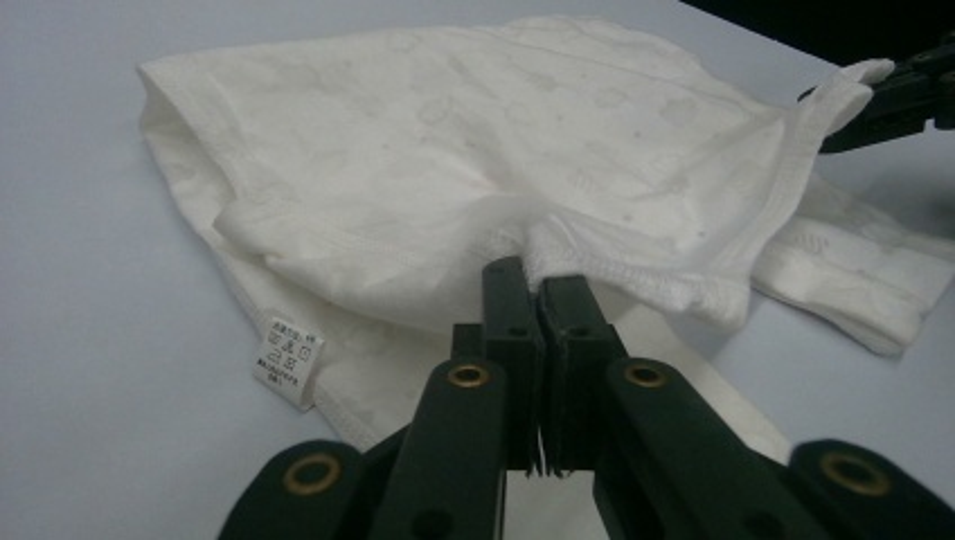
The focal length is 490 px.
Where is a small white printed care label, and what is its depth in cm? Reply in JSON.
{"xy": [287, 365], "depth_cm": 13.6}
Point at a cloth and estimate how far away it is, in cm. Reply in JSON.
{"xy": [384, 158], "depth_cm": 19.4}
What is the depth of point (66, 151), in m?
0.196
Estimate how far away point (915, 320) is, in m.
0.181
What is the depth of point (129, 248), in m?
0.166
